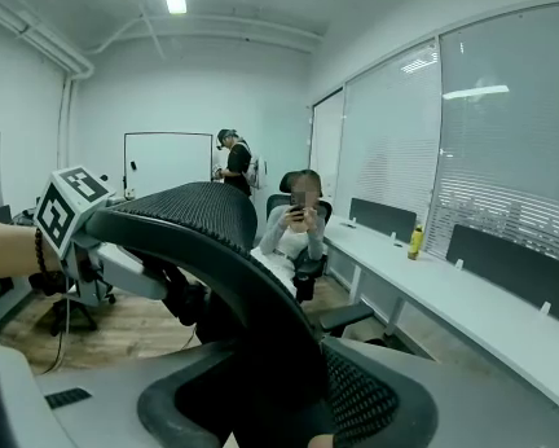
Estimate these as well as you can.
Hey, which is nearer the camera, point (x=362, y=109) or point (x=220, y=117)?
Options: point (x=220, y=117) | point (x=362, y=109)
point (x=362, y=109)
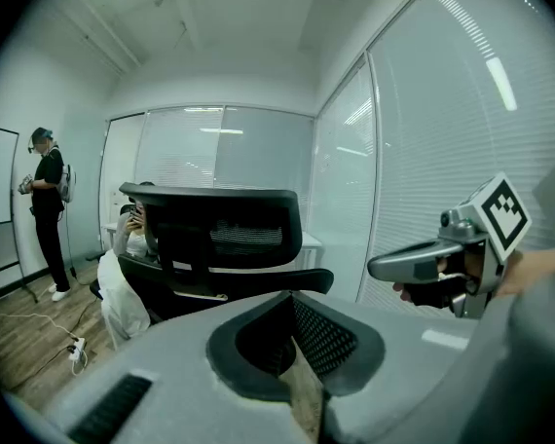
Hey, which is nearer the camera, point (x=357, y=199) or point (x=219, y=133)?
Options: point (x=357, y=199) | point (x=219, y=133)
point (x=357, y=199)
